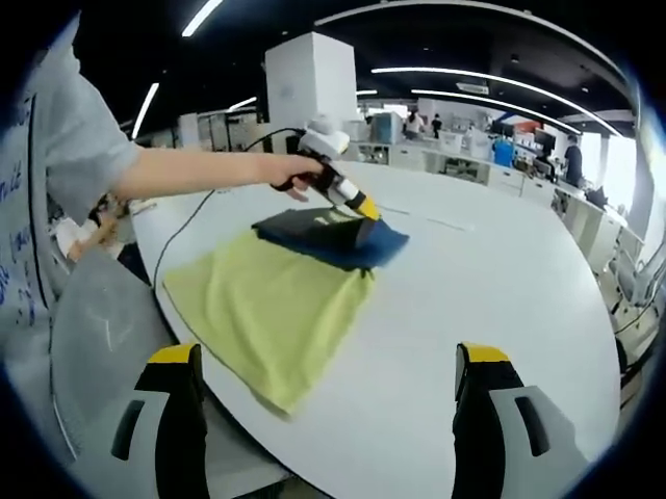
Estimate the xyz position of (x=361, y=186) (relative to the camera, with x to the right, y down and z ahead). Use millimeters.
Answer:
(123, -237, 785)

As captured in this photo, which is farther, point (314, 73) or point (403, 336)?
point (314, 73)

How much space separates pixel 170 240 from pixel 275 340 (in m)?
0.50

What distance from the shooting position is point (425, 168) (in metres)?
2.25

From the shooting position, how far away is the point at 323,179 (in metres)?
0.32

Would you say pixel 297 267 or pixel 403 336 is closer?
pixel 403 336

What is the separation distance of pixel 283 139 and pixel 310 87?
980 millimetres

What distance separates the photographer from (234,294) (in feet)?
1.05

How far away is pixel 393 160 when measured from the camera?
2330mm

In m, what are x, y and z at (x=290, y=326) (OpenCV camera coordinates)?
(-0.048, 0.098, 0.269)

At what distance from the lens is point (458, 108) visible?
465.7 cm

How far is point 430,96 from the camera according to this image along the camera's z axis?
499.6cm

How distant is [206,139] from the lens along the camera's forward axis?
18.429 ft

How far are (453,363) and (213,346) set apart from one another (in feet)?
0.97

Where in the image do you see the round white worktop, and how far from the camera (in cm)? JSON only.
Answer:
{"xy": [490, 282], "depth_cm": 30.6}

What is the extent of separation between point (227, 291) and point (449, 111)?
7.31 metres

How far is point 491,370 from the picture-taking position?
64 millimetres

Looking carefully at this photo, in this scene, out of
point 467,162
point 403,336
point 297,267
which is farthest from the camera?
point 467,162
